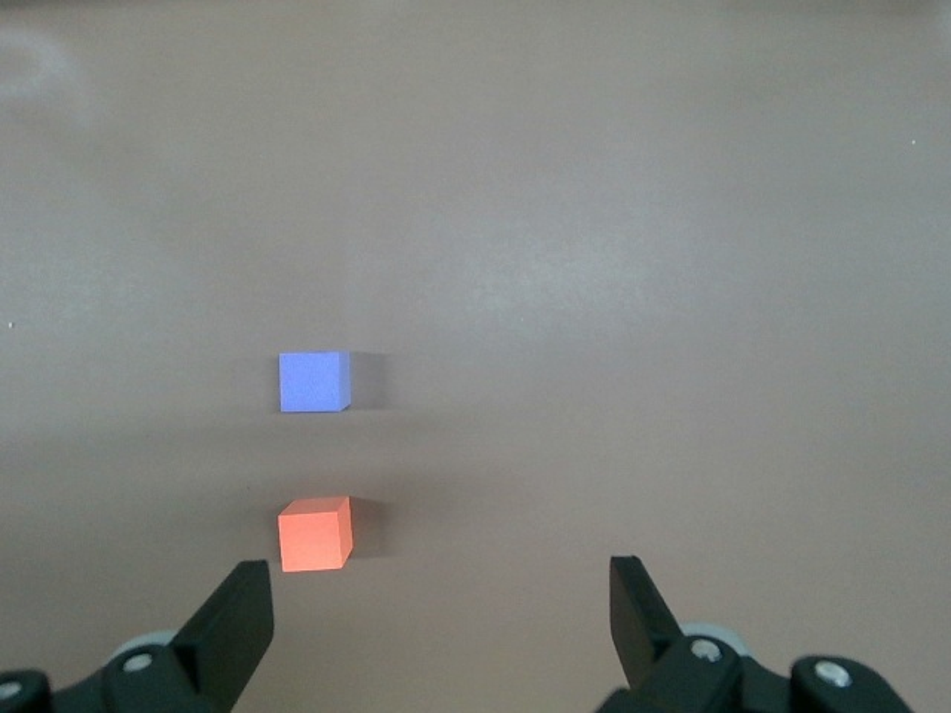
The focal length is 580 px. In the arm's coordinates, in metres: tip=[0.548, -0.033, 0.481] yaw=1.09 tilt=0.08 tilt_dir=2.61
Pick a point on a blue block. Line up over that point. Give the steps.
Blue block: at (315, 378)
Going straight down, the gripper lands at: (464, 396)
Error right in the image ≈ -0.149 m
Error up in the image ≈ 0.027 m
Image right, in the arm's axes = (cos(yaw), sin(yaw)) = (cos(1.09), sin(1.09)) = (0.462, 0.887)
Image up, in the arm's axes = (-sin(yaw), cos(yaw)) = (-0.887, 0.462)
Move = error right · image right + error up · image up = -0.149 · (0.462, 0.887) + 0.027 · (-0.887, 0.462) = (-0.093, -0.120) m
New position = tip + move = (0.548, -0.033) + (-0.093, -0.120) = (0.455, -0.153) m
Distance to move = √((-0.093)² + (-0.120)²) = 0.152 m
Lined up already (within 0.02 m)? 0.152 ≥ 0.02, so no
